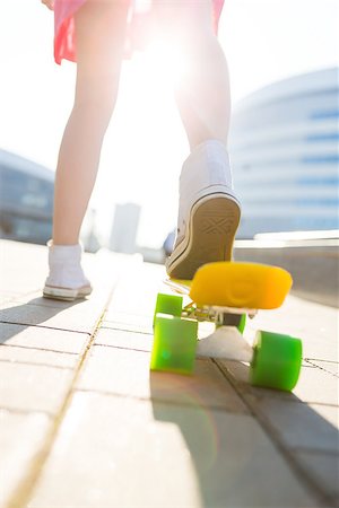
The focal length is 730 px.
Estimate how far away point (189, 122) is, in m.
1.052
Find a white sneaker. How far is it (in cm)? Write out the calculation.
Location: (205, 211)
Opposite edges: (191, 278), (216, 140)
Size in the image = sqrt((216 - 191)^2 + (278 - 140)^2) = 140 px
True size ≈ 18.1 cm
Depth = focal length * true size / size in the image = 730 * 18.1 / 140 = 94.4 cm
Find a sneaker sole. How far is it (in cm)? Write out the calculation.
Location: (206, 235)
Opposite edges: (176, 278), (233, 198)
Size in the image = sqrt((233 - 176)^2 + (278 - 198)^2) = 98 px
True size ≈ 12.6 cm
Depth = focal length * true size / size in the image = 730 * 12.6 / 98 = 93.9 cm
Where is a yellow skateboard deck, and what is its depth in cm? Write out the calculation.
Location: (236, 286)
Opposite edges: (166, 282), (290, 286)
Size in the image = sqrt((290 - 166)^2 + (286 - 282)^2) = 124 px
True size ≈ 13.9 cm
Depth = focal length * true size / size in the image = 730 * 13.9 / 124 = 81.8 cm
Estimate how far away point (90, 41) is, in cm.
115.9
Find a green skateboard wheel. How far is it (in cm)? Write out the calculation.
Location: (174, 343)
Opposite edges: (173, 371), (174, 316)
Size in the image = sqrt((174 - 173)^2 + (371 - 316)^2) = 55 px
True size ≈ 6.2 cm
Depth = focal length * true size / size in the image = 730 * 6.2 / 55 = 82.3 cm
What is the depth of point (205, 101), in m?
1.041
